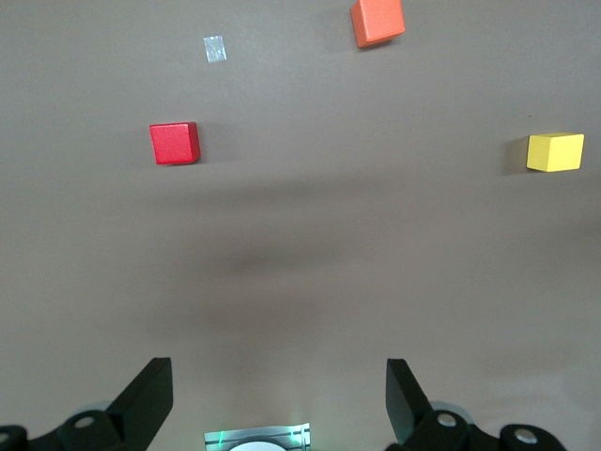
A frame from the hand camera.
(1) distance the spot at pixel 422,151 and the spot at pixel 48,78
(Unit: centimetres) Number only.
Solution: 51.8
(2) What distance separates the spot at pixel 353,260 from the spot at pixel 46,436, in centimetres? Number only.
Solution: 50.5
(3) Find the depth of the spot at pixel 46,436. (Unit: centimetres) Number only.
Solution: 10.6
(4) Find the depth of the spot at pixel 48,78. (Unit: centimetres) Number only.
Solution: 46.5
(5) Need the camera-distance difference: the spot at pixel 538,360 minus the spot at pixel 422,151. (Unit: centimetres) Number only.
Solution: 14.6
(6) Where along the depth axis is the spot at pixel 353,260, counting from the camera, in centimetres? Number only.
Solution: 58.6
